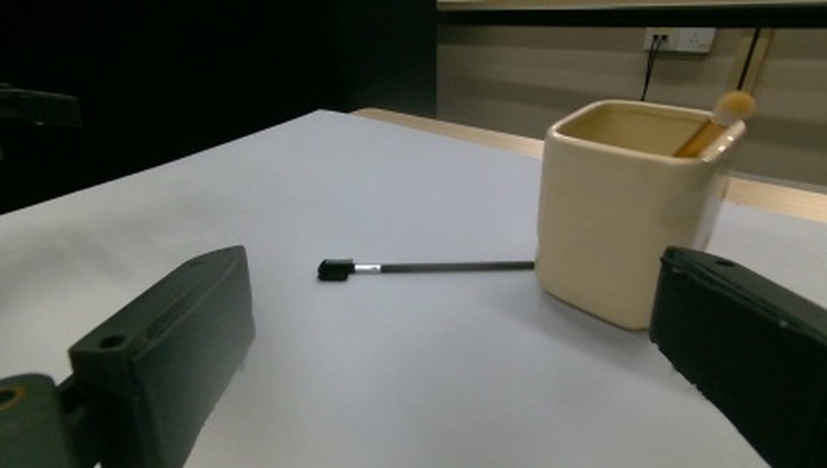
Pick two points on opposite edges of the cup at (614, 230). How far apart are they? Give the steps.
Real span: about 13.0 cm
Endpoints: (589, 310), (654, 104)
Apparent span = sqrt((654 - 589)^2 + (310 - 104)^2) = 216 px
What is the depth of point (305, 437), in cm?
21.0
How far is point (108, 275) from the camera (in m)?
0.35
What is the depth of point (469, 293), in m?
0.29
